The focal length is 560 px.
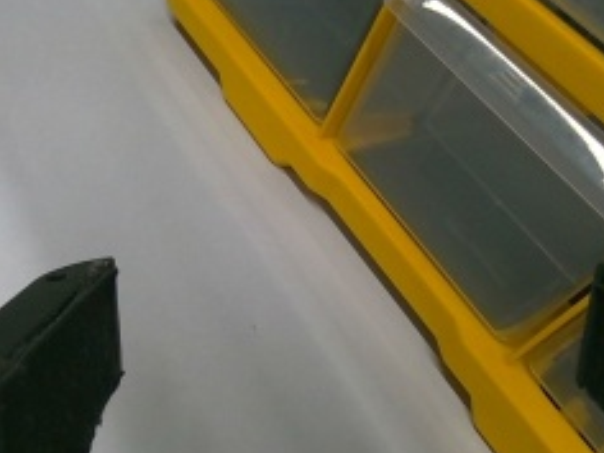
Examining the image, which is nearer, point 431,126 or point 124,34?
point 431,126

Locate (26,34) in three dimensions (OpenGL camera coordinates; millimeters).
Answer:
(-131, 91, -263)

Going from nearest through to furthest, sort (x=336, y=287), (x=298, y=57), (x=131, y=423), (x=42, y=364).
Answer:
(x=42, y=364) < (x=131, y=423) < (x=336, y=287) < (x=298, y=57)

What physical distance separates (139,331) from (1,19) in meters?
0.18

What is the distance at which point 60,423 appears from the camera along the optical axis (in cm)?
7.2

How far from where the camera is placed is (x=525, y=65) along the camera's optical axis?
0.17 m

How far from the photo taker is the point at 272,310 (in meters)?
0.21

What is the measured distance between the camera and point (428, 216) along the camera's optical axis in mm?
219

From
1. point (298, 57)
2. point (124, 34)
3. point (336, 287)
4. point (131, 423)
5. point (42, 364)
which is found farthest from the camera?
point (124, 34)

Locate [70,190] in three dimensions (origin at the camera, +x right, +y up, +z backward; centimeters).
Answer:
(-8.9, 1.4, -21.2)

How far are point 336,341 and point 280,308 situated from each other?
0.082 ft

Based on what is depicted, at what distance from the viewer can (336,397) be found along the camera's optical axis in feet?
0.64

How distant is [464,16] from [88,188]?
15.0 centimetres

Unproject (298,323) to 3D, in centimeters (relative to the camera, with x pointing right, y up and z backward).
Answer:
(-0.2, -3.7, -21.0)

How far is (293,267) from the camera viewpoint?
8.97 inches

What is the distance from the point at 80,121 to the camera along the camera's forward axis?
23.9 centimetres

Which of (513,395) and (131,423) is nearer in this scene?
(131,423)

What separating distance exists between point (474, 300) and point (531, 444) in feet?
0.17

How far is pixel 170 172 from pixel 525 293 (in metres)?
0.15

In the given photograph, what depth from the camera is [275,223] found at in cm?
24.0

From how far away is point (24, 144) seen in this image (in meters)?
0.22

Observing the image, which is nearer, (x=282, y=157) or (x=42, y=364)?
(x=42, y=364)

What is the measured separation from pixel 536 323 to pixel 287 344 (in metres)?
0.09
